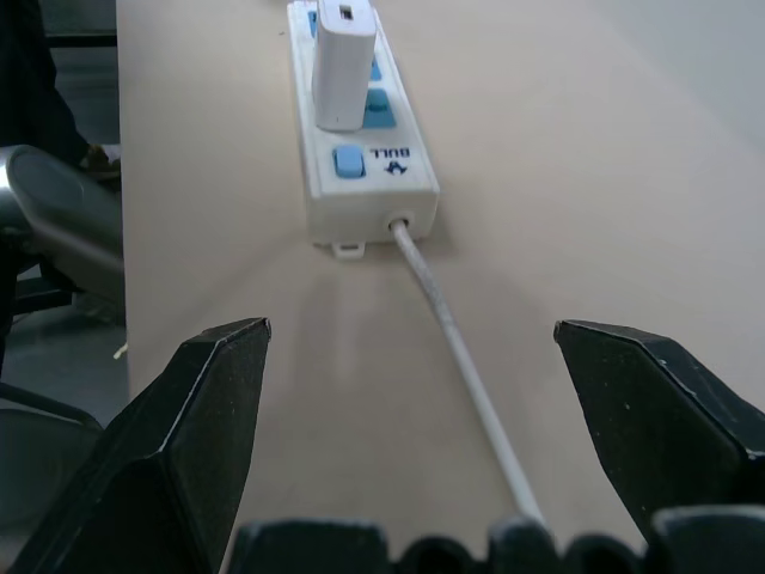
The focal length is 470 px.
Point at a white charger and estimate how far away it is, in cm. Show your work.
Location: (347, 24)
Edges: (314, 63), (370, 67)
Size in the image = √((370 - 314)² + (67 - 63)²) = 56 px
Actual size ≈ 2.4 cm
Distance from the camera = focal length · actual size / size in the image = 470 · 2.4 / 56 = 20.1 cm
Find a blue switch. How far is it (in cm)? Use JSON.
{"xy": [349, 156], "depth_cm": 20.8}
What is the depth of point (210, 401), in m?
0.07
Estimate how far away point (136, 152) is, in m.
0.25
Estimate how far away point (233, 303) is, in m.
0.21
